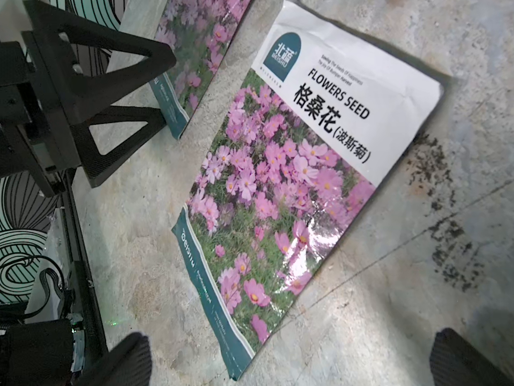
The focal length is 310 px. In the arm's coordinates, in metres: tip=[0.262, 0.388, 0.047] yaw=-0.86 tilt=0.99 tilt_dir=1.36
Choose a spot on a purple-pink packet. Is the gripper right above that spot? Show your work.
Purple-pink packet: pixel (288, 187)
Where the gripper would land: (353, 327)
Error right in the image ≈ -0.030 m
Error up in the image ≈ 0.059 m
Image right, in the arm's axes = (cos(yaw), sin(yaw)) = (cos(-0.86), sin(-0.86)) = (0.652, -0.758)
Image up, in the arm's axes = (-sin(yaw), cos(yaw)) = (0.758, 0.652)
Move = error right * image right + error up * image up = -0.030 * (0.652, -0.758) + 0.059 * (0.758, 0.652) = (0.025, 0.061) m
Target = tip + move = (0.262, 0.388) + (0.025, 0.061) = (0.287, 0.449) m
Length of the move = sqrt(0.025^2 + 0.061^2) = 0.066 m
Lined up (within 0.02 m)? 0.066 >= 0.02, so no
